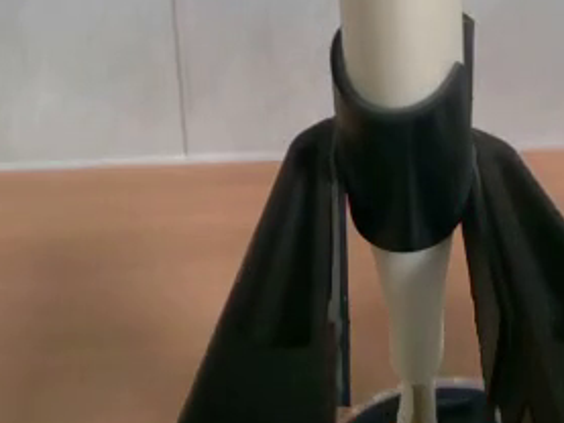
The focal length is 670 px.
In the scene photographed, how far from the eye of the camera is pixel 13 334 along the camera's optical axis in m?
0.525

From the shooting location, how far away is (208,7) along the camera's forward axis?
2.037ft

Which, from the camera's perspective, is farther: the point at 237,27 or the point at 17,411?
the point at 237,27

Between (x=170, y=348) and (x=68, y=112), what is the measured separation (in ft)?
0.982

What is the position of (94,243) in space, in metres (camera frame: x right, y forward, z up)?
(-0.161, 0.595, -0.026)

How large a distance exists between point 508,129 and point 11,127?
1.790ft

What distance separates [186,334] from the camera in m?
0.533

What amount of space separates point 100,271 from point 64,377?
0.329 ft

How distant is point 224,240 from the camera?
60.7cm

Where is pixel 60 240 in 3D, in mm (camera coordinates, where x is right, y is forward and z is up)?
(-190, 594, -25)

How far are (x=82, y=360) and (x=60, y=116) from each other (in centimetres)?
28.9

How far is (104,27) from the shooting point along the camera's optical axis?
24.65 inches

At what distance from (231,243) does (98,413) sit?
18.6 centimetres

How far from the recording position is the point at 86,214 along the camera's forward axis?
62.0cm

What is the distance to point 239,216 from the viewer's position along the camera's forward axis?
630 mm

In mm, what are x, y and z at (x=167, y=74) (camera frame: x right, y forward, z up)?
(-113, 674, 140)

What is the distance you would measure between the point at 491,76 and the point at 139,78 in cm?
37.6

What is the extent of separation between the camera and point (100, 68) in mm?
658

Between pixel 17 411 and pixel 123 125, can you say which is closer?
pixel 17 411

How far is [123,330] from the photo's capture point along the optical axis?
0.534 metres
